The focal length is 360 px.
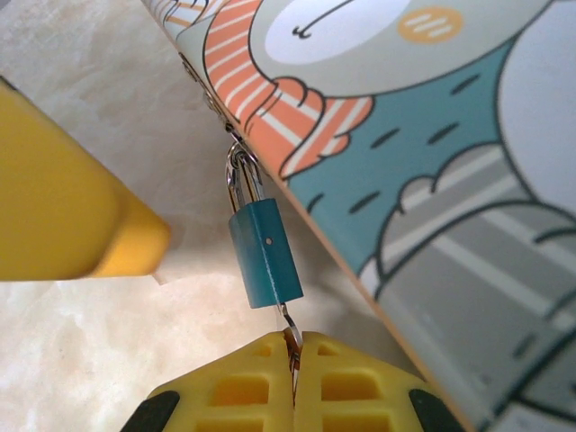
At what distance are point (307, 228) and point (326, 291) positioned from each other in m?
0.02

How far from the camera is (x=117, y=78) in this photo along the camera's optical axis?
237 millimetres

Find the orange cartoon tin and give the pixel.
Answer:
(432, 135)

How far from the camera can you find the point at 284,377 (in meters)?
0.07

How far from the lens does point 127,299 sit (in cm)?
13.9

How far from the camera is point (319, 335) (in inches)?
3.49

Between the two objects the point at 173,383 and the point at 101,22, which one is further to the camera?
the point at 101,22

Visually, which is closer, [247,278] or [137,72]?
[247,278]

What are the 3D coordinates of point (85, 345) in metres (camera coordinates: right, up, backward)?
(-0.078, -0.049, -0.136)

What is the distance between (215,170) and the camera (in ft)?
0.51

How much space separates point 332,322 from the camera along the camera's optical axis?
0.341ft

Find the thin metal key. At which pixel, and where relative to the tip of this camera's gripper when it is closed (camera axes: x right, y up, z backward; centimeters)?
[290,331], offset (0.0, 0.8, 0.6)

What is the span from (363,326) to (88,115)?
0.721 ft

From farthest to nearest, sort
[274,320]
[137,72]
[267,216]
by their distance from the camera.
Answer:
[137,72], [274,320], [267,216]

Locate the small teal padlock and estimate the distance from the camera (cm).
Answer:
(264, 252), 8.5 cm

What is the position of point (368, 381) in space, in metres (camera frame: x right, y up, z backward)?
(0.016, -0.032, -0.070)

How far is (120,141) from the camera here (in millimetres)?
197

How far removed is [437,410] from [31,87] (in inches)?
14.29

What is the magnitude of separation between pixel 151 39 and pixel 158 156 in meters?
0.12

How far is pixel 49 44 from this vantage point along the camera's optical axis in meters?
0.33
